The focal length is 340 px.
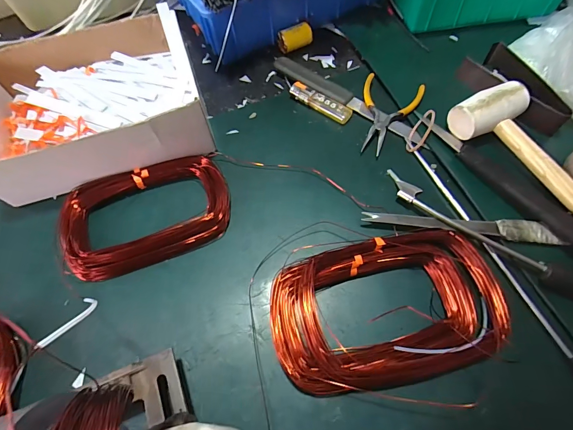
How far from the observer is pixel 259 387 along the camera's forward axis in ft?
0.941

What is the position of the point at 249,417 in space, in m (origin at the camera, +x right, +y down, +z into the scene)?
(-0.030, 0.165, 0.273)

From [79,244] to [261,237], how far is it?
0.189m

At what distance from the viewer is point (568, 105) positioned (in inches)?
15.09

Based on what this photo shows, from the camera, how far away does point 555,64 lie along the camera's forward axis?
40.0cm

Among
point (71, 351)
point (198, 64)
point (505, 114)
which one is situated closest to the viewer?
point (71, 351)

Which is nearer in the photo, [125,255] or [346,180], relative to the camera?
[125,255]

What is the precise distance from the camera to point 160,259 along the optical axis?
0.348 meters

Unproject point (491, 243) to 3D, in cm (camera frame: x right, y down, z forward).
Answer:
(19.8, 2.8, 32.4)

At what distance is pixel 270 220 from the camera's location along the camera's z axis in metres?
0.355

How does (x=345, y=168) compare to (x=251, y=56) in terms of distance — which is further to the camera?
(x=251, y=56)

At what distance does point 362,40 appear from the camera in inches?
19.03

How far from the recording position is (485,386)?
278 millimetres

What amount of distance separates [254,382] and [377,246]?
16.5 centimetres

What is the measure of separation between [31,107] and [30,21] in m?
0.237

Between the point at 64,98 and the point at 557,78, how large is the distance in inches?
22.76

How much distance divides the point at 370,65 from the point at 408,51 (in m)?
0.061

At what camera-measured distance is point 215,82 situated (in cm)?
46.7

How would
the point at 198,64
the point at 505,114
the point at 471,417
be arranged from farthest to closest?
the point at 198,64 → the point at 505,114 → the point at 471,417

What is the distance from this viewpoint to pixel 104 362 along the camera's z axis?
0.307m

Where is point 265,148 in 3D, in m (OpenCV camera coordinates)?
(-0.026, -0.082, 0.414)

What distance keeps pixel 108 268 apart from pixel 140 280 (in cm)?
3.6

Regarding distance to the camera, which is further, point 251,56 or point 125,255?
point 251,56
